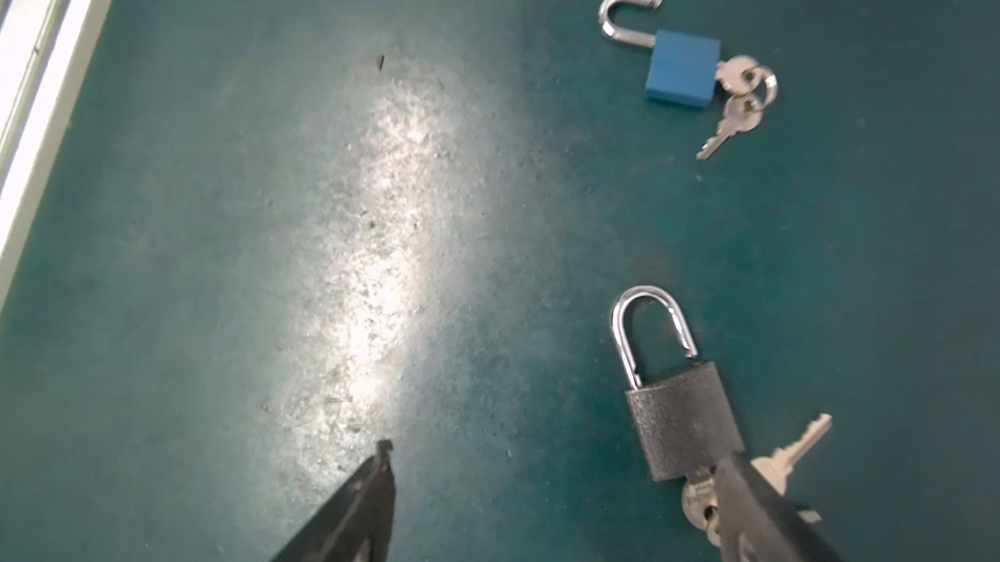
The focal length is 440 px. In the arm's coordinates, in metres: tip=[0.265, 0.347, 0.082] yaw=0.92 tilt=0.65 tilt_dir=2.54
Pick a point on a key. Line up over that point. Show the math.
Key: pixel (701, 499)
Where the gripper would land: (556, 412)
Gap right in the image ≈ 0.048 m
Gap up in the image ≈ -0.025 m
Image right, in the arm's axes = (cos(yaw), sin(yaw)) = (cos(0.92), sin(0.92)) = (0.606, 0.796)
Image up, in the arm's axes = (-sin(yaw), cos(yaw)) = (-0.796, 0.606)
Move = gap right × image right + gap up × image up = 0.048 × (0.606, 0.796) + (-0.025) × (-0.796, 0.606) = (0.049, 0.023) m
Target = tip + move = (0.265, 0.347) + (0.049, 0.023) = (0.314, 0.370) m
Length of the move = √(0.049² + 0.023²) = 0.054 m
Lined up to begin with (within 0.02 m)? 0.054 ≥ 0.02, so no
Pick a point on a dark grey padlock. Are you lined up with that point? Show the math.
Dark grey padlock: pixel (682, 420)
Where the gripper would land: (556, 412)
Gap right in the image ≈ 0.042 m
Gap up in the image ≈ -0.001 m
Image right, in the arm's axes = (cos(yaw), sin(yaw)) = (cos(0.92), sin(0.92)) = (0.606, 0.796)
Image up, in the arm's axes = (-sin(yaw), cos(yaw)) = (-0.796, 0.606)
Move = gap right × image right + gap up × image up = 0.042 × (0.606, 0.796) + (-0.001) × (-0.796, 0.606) = (0.026, 0.033) m
Target = tip + move = (0.265, 0.347) + (0.026, 0.033) = (0.291, 0.380) m
Length of the move = √(0.026² + 0.033²) = 0.042 m
Lined up (within 0.02 m)? 0.042 ≥ 0.02, so no
